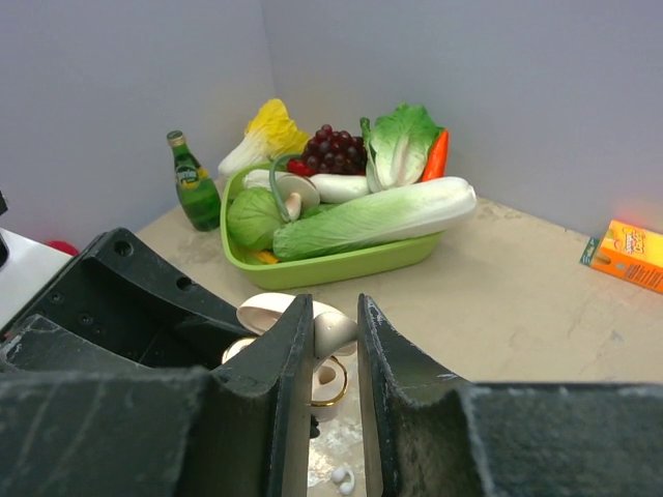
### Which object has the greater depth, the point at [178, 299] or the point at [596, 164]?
point at [596, 164]

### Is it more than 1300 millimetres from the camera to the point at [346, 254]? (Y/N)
N.

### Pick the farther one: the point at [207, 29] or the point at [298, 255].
point at [207, 29]

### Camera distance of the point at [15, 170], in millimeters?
609

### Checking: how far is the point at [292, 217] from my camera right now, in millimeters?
635

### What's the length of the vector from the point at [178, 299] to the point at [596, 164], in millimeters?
635

